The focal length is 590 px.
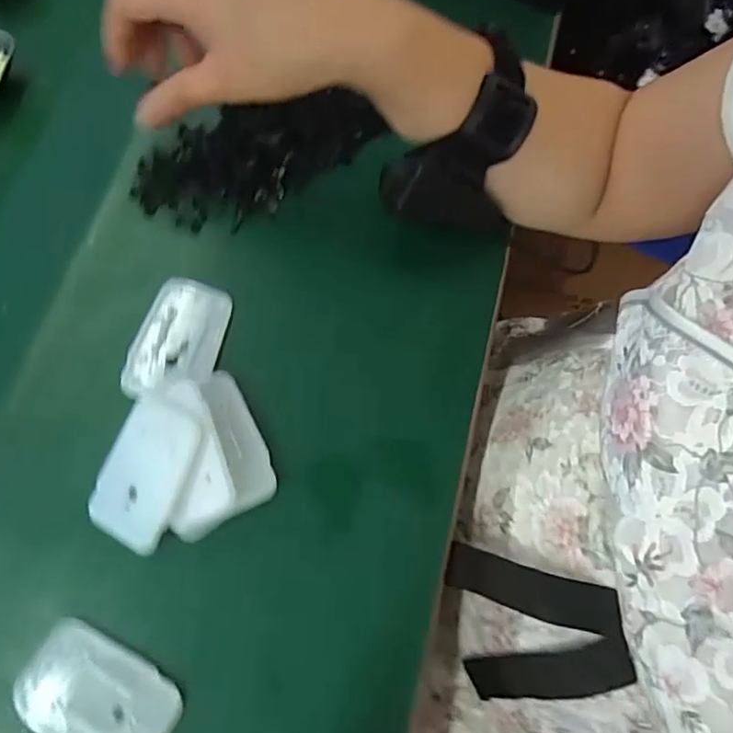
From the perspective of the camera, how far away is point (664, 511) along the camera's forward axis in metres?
0.25

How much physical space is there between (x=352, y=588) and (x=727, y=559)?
0.547 feet

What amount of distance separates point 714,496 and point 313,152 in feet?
0.91

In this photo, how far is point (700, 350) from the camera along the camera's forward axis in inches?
9.15

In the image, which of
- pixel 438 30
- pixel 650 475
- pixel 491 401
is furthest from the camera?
pixel 491 401

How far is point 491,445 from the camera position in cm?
38.9

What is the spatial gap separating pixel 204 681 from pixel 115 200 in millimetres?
264

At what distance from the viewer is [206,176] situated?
0.35 metres

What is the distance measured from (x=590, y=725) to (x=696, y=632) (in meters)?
0.14

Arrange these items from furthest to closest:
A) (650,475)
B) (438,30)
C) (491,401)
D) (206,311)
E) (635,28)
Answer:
(635,28)
(491,401)
(206,311)
(438,30)
(650,475)

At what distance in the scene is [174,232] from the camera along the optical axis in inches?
13.46

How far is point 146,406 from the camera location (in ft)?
0.99

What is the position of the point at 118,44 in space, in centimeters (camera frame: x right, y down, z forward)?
(-12.6, -16.3, 27.8)

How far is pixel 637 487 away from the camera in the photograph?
0.26m

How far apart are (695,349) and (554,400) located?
145 mm

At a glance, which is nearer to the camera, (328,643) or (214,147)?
(328,643)

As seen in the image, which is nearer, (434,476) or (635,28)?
(434,476)

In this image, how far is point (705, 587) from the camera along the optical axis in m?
0.23

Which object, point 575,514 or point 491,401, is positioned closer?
point 575,514

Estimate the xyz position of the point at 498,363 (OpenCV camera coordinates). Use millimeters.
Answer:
(98, -4, 450)

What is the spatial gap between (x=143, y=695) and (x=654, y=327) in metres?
0.28

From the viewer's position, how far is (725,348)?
0.23 metres

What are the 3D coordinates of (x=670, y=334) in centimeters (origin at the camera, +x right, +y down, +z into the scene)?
(11.8, -1.4, 23.8)
